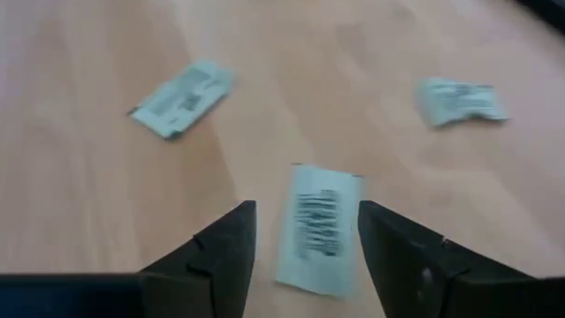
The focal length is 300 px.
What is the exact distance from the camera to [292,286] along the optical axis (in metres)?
0.127

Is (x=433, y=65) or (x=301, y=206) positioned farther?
(x=433, y=65)

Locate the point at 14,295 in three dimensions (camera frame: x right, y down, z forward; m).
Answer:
(-0.032, 0.016, 0.035)

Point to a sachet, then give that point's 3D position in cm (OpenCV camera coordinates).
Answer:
(319, 226), at (1.7, 3.2, 14.2)

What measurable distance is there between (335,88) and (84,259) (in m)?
0.163

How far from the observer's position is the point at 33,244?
12.5 centimetres

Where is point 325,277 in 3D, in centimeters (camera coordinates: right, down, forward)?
(1.9, 5.1, 13.0)

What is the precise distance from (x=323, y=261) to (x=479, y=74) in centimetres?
18.6

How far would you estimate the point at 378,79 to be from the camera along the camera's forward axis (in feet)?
0.677

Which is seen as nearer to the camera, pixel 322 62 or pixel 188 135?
pixel 188 135

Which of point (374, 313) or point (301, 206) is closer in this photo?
point (374, 313)

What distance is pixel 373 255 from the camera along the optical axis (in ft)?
0.308

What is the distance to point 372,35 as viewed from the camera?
0.235 m

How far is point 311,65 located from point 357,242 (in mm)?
122

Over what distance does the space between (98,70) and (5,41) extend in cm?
6.7

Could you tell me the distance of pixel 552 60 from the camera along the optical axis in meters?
0.240

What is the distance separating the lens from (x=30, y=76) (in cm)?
17.6

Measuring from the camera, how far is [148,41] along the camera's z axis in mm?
204
